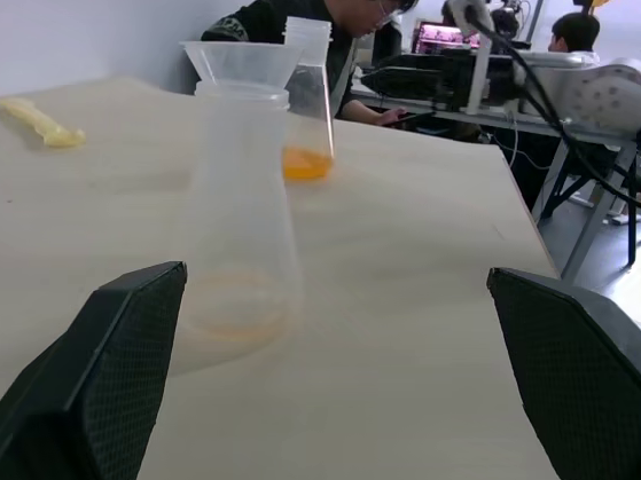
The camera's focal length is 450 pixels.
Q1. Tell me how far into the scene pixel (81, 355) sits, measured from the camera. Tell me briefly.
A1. Pixel (81, 355) has a depth from the camera of 6.0 cm.

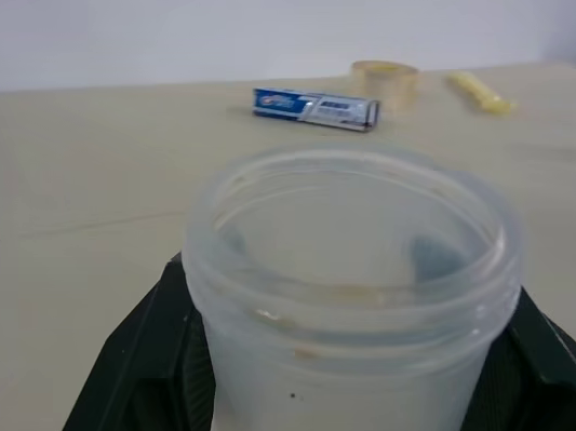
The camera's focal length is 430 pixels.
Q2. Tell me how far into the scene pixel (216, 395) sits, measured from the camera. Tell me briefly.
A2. Pixel (216, 395) has a depth from the camera of 7.1 cm.

